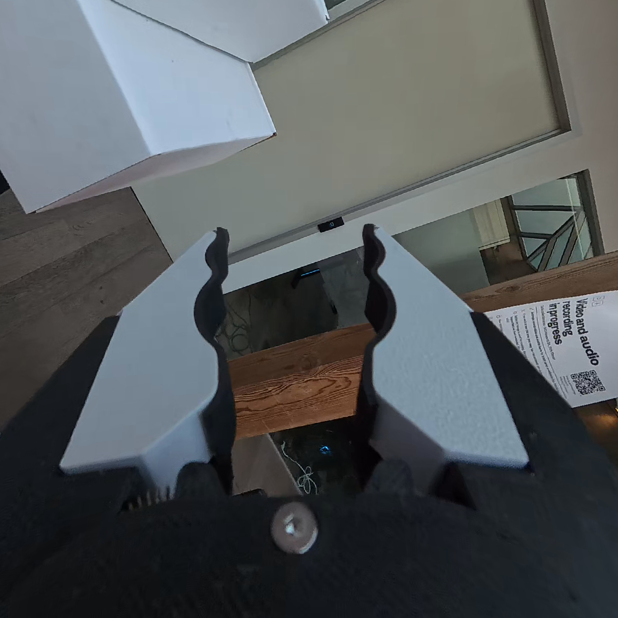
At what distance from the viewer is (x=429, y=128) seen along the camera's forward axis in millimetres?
1920

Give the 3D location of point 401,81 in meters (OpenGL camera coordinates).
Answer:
(0.474, 1.174, -1.828)

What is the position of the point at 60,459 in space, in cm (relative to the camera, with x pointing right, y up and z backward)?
(-4.0, -2.4, -6.5)

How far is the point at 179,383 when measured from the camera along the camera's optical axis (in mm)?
77

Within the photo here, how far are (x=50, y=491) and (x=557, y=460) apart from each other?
0.261 ft

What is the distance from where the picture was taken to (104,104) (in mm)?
98

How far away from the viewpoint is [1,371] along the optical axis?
4.669 feet

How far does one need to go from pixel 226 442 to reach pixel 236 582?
33 mm

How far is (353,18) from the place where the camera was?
1.718 m

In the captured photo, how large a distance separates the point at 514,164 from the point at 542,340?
54.91 inches

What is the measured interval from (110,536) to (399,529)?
0.038 meters

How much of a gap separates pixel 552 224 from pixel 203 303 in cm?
256.5

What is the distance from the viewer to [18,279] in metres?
1.548

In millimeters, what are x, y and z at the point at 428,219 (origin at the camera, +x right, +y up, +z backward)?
(662, 509, -2077)

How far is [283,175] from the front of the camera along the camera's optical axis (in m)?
2.151

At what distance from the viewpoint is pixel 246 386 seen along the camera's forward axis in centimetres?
108.2

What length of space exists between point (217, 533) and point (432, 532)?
0.092 ft

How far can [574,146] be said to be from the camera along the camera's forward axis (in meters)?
1.803
